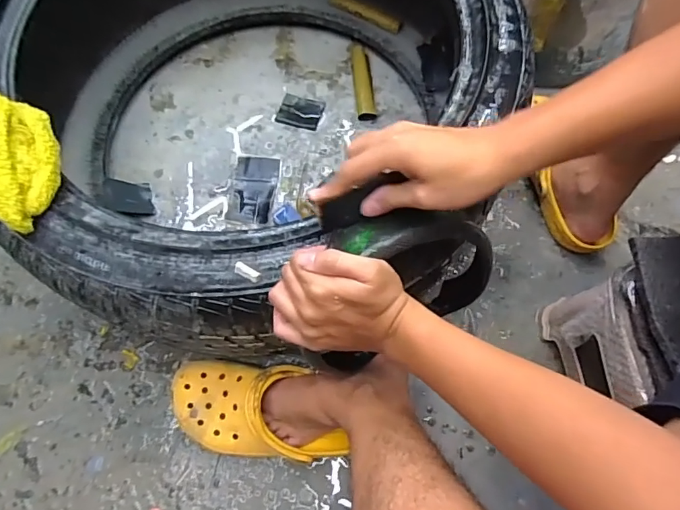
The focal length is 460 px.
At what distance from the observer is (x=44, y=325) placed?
0.657 meters

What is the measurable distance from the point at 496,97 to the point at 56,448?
68.3 centimetres

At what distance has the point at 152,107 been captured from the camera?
2.619ft

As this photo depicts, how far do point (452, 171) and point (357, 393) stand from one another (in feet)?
0.842

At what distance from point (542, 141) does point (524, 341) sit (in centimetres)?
39.4

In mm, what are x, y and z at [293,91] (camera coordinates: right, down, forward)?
(-80, -283, 803)

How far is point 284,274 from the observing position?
391 millimetres

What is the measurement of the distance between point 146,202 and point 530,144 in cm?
59.1

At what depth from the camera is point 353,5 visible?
816 mm

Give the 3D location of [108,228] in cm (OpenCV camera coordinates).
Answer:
(-22.2, -2.5, 44.4)

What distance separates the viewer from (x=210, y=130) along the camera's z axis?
2.545 feet

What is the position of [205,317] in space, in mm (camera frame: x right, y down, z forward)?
(-124, 58, 427)

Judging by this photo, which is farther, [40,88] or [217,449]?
[40,88]

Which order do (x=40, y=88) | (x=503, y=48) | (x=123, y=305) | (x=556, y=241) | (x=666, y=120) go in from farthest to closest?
(x=40, y=88)
(x=556, y=241)
(x=503, y=48)
(x=123, y=305)
(x=666, y=120)

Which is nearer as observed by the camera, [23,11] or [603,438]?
[603,438]

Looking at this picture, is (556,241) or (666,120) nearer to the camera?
(666,120)

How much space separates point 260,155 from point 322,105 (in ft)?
0.433

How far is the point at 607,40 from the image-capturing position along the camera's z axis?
26.93 inches

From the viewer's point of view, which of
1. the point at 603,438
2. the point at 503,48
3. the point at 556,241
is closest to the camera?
the point at 603,438

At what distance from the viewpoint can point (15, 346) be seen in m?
0.650

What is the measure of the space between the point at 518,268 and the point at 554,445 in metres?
0.437

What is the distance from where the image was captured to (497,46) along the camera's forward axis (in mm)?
508

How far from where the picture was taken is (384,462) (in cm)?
37.6
